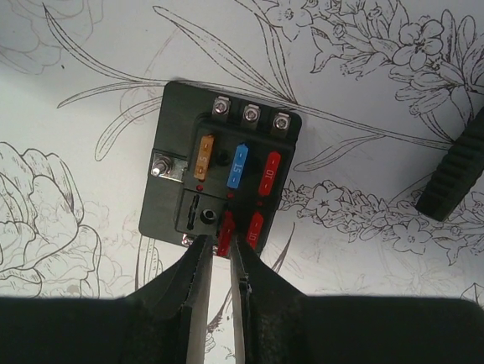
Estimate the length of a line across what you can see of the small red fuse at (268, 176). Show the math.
Actual size: about 2.1 cm
Edges: (262, 196), (276, 152)
Size in pixels = sqrt((276 - 262)^2 + (196 - 152)^2) = 46 px
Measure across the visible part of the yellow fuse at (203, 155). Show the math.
Actual size: about 2.1 cm
Edges: (199, 179), (208, 134)
Size in pixels = sqrt((208 - 199)^2 + (179 - 134)^2) = 46 px
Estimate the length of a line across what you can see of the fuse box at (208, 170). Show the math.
Actual size: about 7.0 cm
Edges: (151, 155), (281, 190)
Size in pixels = sqrt((281 - 151)^2 + (190 - 155)^2) = 135 px
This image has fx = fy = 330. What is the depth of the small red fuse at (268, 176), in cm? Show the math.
Distance from the camera = focal length * actual size / size in pixels = 330 * 2.1 / 46 = 15.1 cm
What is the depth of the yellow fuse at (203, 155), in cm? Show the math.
Distance from the camera = focal length * actual size / size in pixels = 330 * 2.1 / 46 = 15.1 cm
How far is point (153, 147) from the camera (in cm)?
17.3
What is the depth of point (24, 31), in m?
0.166
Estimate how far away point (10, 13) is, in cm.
16.4
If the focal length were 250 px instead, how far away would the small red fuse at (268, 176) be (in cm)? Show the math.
Distance from the camera = focal length * actual size / size in pixels = 250 * 2.1 / 46 = 11.4 cm
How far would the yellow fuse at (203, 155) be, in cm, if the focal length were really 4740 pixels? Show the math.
Distance from the camera = focal length * actual size / size in pixels = 4740 * 2.1 / 46 = 216.4 cm
